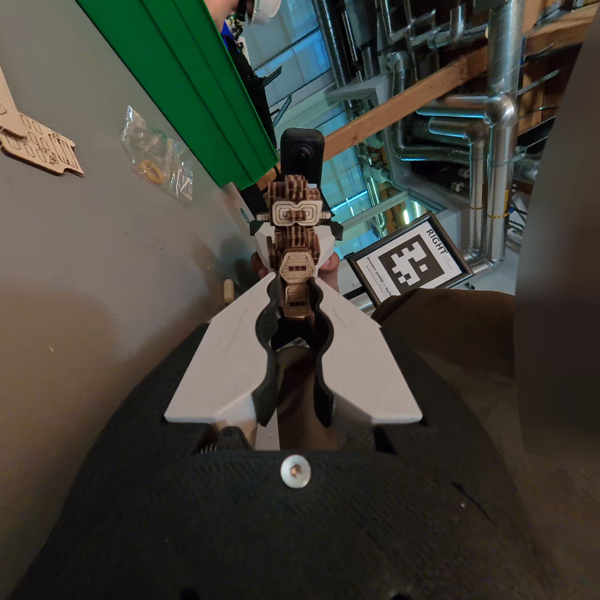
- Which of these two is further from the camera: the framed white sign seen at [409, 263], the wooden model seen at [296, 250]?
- The framed white sign is further away.
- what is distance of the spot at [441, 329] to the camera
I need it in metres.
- The camera is 0.301m from the spot at [441, 329].
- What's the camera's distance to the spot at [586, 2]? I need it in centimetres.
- 192.9cm, roughly.
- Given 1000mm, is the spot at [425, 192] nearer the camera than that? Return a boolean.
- false
